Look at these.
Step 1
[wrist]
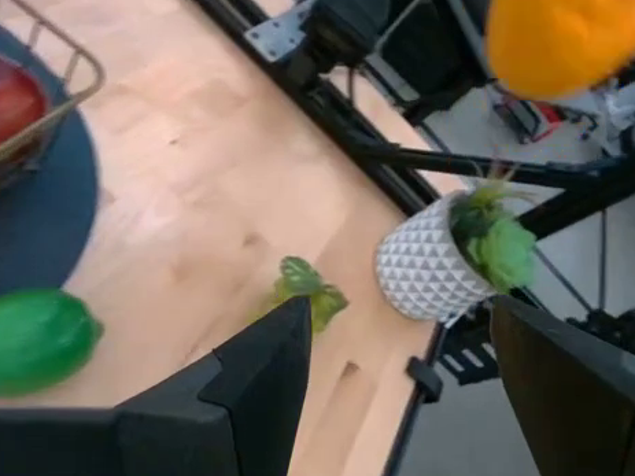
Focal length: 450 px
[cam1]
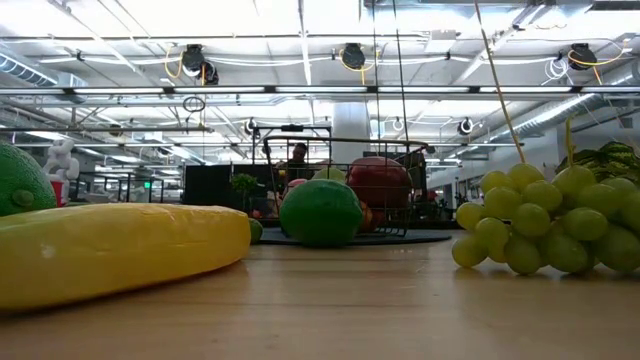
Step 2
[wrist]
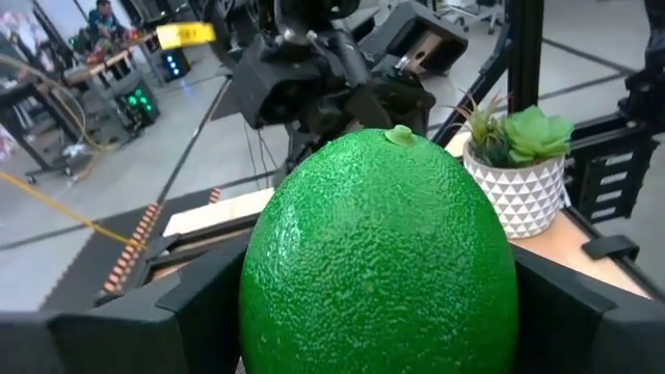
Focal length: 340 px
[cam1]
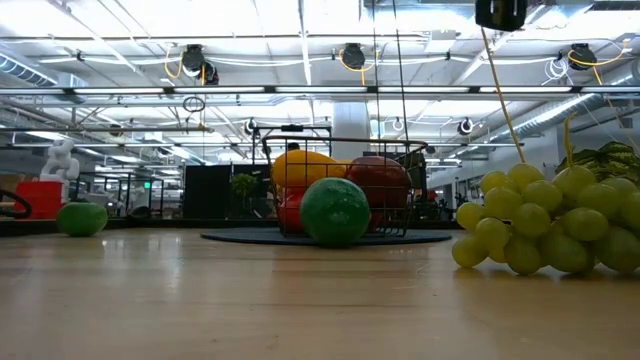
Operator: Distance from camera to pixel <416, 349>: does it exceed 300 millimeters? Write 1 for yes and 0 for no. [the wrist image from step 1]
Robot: 1
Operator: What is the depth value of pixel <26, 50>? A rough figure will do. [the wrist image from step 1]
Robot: Pixel <26, 50> lies at roughly 438 millimeters from the camera.
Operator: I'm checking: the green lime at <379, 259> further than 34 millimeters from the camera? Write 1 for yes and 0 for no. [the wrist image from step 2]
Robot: 1
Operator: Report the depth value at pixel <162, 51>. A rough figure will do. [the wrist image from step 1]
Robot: Measured from the camera, pixel <162, 51> is 527 millimeters away.
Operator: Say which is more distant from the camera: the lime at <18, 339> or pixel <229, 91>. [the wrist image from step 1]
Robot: Of the pair the lime at <18, 339> and pixel <229, 91>, the one farther out is pixel <229, 91>.
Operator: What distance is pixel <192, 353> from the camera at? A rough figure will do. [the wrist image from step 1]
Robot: The depth at pixel <192, 353> is 401 millimeters.
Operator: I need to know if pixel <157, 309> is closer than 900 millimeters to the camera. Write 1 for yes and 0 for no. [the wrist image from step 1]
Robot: 1
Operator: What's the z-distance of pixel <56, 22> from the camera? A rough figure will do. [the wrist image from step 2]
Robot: The depth at pixel <56, 22> is 4064 millimeters.
